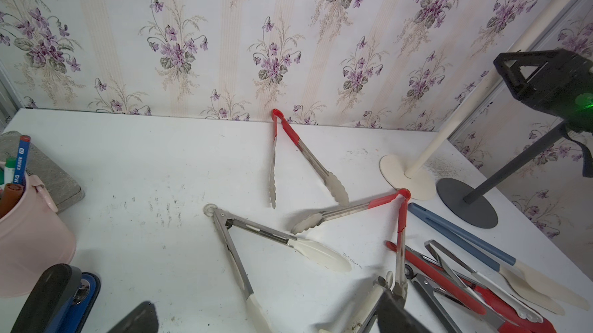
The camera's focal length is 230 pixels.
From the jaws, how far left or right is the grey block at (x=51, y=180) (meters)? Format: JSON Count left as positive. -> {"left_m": 0.309}
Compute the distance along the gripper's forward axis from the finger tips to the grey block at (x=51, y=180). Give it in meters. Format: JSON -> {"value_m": 0.227}
